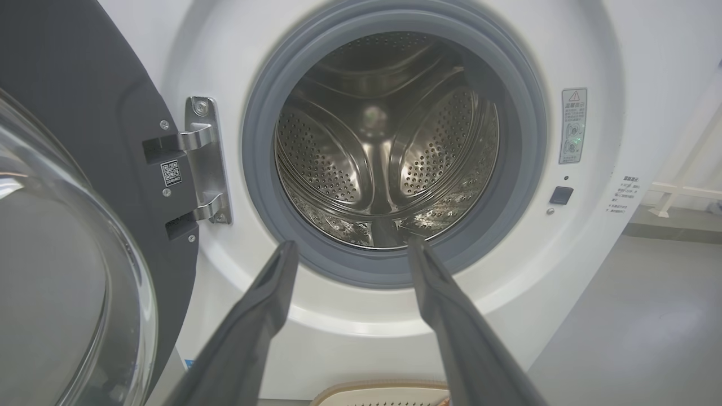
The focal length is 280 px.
Q: Depth of the spot at pixel <356, 262> from the viewer?
A: approx. 37.2 cm
Q: How far is the spot at pixel <371, 193> from where the picture was taken?
A: approx. 64.0 cm
Q: Pick the nearer of the spot at pixel <619, 273> and the spot at pixel <588, 224>.
A: the spot at pixel <588, 224>
Q: So is the spot at pixel <535, 314> further from the camera than 20 cm, would you say? Answer yes or no.
A: yes
